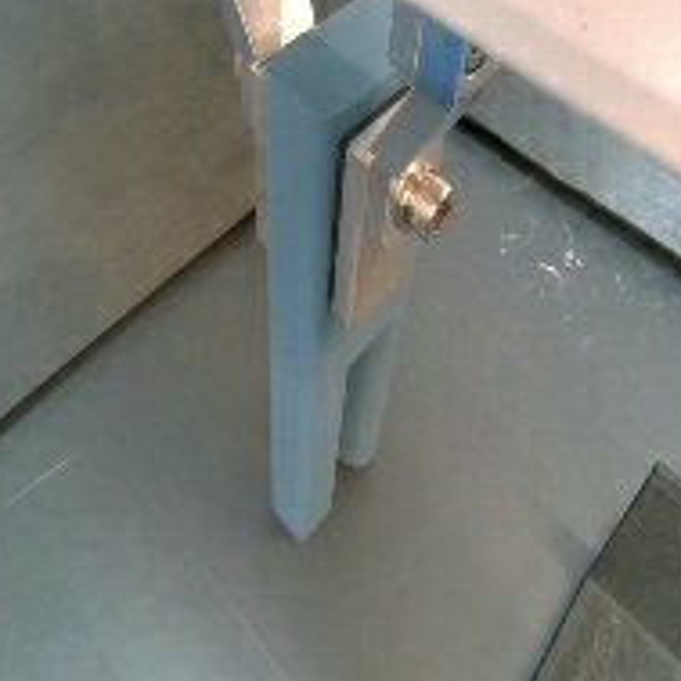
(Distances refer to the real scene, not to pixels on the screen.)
Between the point at (x=174, y=185) and the point at (x=300, y=585), what's the distance?
158 mm or so.
Between the point at (x=102, y=423) and the point at (x=614, y=387), what's the distance?
235 mm or so.
Between the point at (x=142, y=336) and the point at (x=520, y=661), what's the distance?
194 mm or so.
